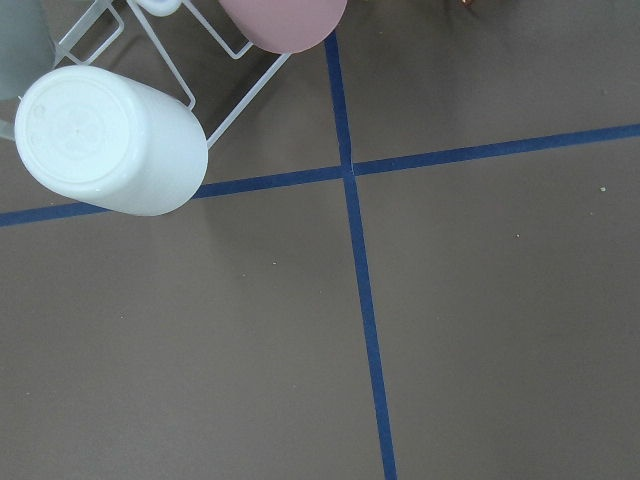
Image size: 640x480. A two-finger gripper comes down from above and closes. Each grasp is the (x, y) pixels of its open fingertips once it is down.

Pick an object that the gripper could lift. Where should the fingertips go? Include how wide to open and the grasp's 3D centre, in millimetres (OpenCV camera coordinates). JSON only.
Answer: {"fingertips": [[94, 223], [145, 64]], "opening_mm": 85, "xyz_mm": [-103, -50, 238]}

